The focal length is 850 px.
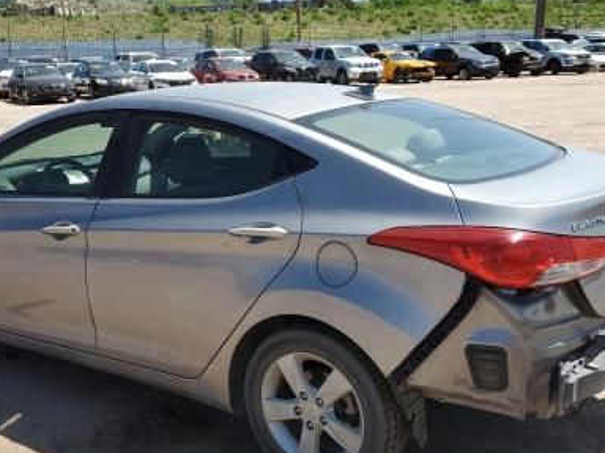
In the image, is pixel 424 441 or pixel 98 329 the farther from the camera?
pixel 98 329

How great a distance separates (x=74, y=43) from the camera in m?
61.8

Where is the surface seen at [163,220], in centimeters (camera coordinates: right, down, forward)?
(-62, -2, 376)

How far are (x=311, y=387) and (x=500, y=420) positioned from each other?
3.90ft

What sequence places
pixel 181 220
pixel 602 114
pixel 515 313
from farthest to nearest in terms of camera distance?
pixel 602 114
pixel 181 220
pixel 515 313

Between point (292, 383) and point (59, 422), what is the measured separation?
4.72 feet

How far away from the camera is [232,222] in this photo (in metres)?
3.53

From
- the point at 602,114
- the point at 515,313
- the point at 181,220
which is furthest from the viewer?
the point at 602,114

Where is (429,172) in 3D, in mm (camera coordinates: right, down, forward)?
(494, -211, 3387)

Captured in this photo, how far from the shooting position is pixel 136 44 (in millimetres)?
61786

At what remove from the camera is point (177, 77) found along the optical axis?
103ft

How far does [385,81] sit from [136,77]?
13.1m

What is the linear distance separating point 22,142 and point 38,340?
1063 mm

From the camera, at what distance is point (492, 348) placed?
2.97 meters

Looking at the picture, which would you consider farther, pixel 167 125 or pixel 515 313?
pixel 167 125

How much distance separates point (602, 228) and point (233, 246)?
4.65ft

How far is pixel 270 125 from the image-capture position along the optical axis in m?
3.61

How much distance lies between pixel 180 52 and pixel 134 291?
54.1 m

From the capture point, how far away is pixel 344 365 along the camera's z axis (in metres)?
3.25

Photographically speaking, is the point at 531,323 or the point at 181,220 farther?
the point at 181,220

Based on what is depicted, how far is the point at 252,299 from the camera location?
3.43 m

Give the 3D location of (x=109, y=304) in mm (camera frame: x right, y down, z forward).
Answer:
(-912, 368, 3957)

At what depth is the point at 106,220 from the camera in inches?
155
